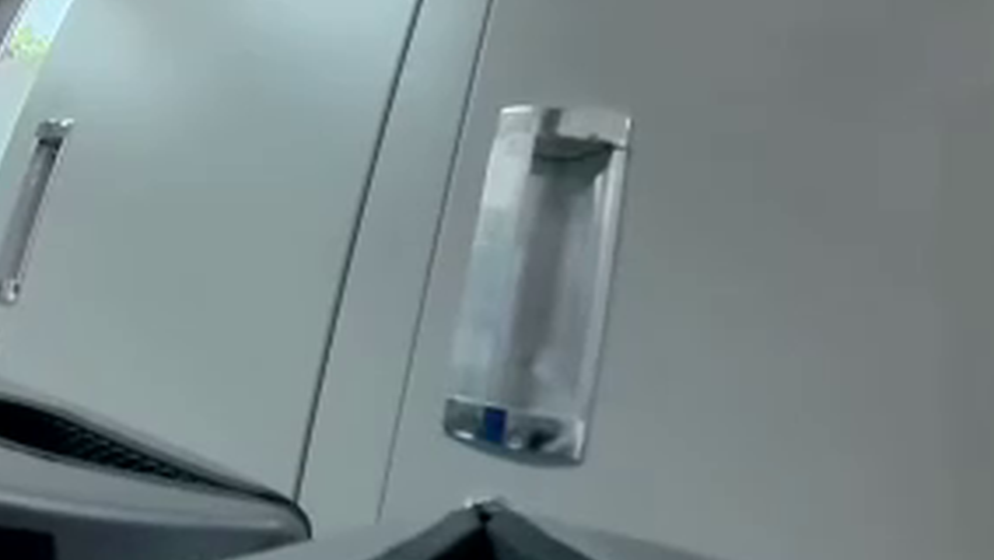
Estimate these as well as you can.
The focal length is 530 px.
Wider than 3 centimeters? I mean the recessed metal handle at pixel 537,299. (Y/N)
Y
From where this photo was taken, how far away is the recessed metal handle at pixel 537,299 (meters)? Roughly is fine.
0.16 meters
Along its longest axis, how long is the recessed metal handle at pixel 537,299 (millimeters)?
108 millimeters
